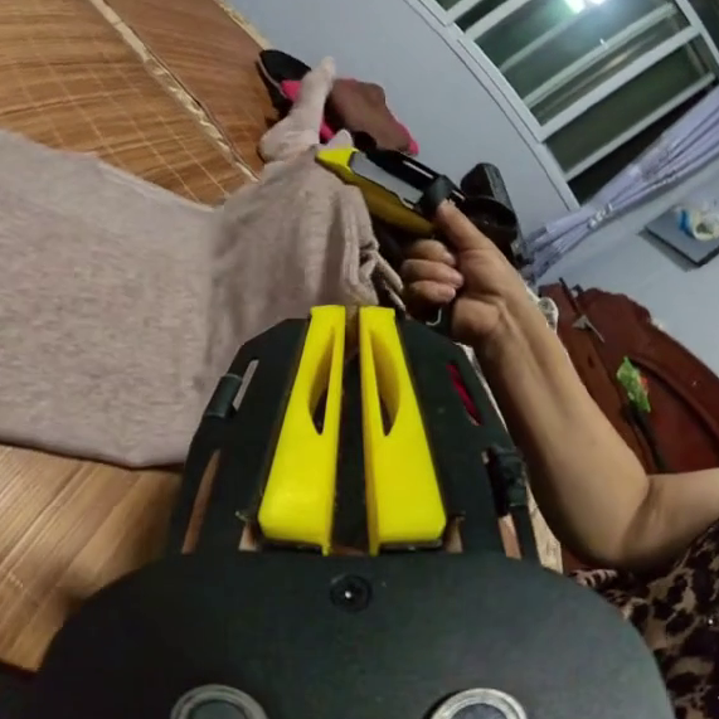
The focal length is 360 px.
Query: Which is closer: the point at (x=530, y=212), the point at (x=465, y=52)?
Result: the point at (x=465, y=52)
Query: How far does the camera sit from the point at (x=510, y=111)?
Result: 1.83 metres
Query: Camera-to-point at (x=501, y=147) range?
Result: 1.99 metres
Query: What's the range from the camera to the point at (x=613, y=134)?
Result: 1.75 metres
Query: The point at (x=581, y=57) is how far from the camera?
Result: 1.52 metres
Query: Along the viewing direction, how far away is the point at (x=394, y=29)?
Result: 1.63 metres
